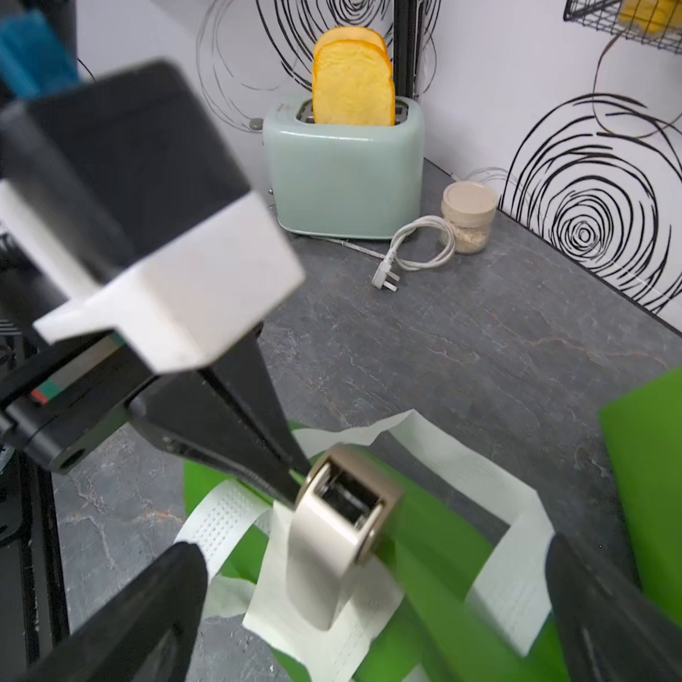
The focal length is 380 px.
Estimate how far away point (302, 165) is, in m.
0.530
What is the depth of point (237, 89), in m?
0.609
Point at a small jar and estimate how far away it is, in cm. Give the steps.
Location: (471, 200)
Edge pixels: (441, 212), (491, 222)
Apparent size = √((491 − 441)² + (222 − 212)²) = 51 px
Actual size ≈ 7.2 cm
Depth = focal length × actual size ÷ apparent size = 380 × 7.2 ÷ 51 = 53.6 cm
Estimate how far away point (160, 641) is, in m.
0.079
